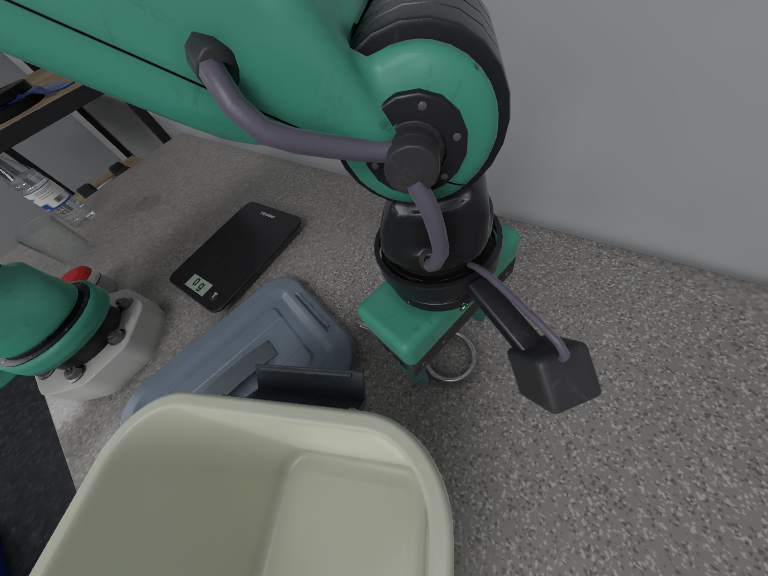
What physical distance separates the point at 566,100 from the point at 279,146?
0.318 metres

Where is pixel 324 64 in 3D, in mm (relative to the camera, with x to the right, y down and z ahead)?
(-13, -51, 62)

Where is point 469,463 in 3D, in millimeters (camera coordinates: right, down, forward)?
(82, 168, 264)

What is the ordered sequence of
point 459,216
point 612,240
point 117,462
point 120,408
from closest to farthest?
point 459,216 → point 117,462 → point 612,240 → point 120,408

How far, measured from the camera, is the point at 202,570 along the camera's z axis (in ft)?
0.683

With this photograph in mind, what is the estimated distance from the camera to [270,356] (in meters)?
0.362

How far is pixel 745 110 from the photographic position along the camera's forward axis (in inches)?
8.16

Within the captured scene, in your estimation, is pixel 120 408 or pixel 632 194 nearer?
pixel 632 194

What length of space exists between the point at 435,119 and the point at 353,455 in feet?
0.944

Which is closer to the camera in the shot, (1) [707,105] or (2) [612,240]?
(1) [707,105]

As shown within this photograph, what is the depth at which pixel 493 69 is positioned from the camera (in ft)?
0.225

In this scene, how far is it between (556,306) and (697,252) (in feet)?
0.505

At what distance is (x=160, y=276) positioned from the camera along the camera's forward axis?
1.773ft

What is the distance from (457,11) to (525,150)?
313mm

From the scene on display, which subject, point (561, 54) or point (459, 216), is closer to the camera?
point (459, 216)

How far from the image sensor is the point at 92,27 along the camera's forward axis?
0.061 m

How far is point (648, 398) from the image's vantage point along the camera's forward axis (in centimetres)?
25.8

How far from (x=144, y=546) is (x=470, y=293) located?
25.7 cm

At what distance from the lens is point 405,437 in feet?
0.428

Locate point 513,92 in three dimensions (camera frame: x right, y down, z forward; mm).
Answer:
(135, -203, 286)

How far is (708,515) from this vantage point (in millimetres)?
211

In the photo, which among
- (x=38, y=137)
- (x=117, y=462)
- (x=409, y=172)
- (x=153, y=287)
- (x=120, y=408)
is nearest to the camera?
(x=409, y=172)

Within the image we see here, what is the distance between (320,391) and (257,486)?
15.0cm
